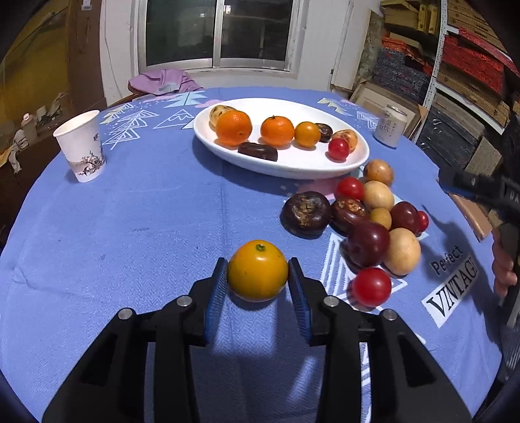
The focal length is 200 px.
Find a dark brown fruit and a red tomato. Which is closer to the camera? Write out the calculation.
Dark brown fruit: pixel (305, 213), depth ≈ 16.7 cm
Red tomato: pixel (370, 284), depth ≈ 11.8 cm
Compare the depths: 11.8 < 16.7
Closer: red tomato
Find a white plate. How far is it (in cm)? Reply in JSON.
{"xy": [324, 168], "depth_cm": 18.2}
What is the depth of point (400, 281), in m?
0.143
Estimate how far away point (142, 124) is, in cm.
32.4
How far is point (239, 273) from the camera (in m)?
0.106
